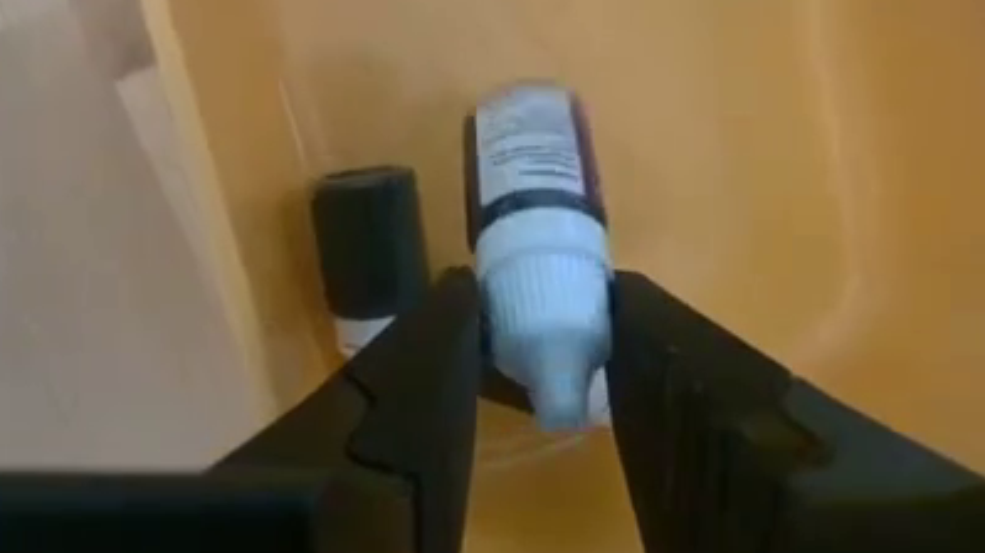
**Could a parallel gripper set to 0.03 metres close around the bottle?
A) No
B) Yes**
B

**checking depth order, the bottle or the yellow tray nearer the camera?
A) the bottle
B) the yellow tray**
A

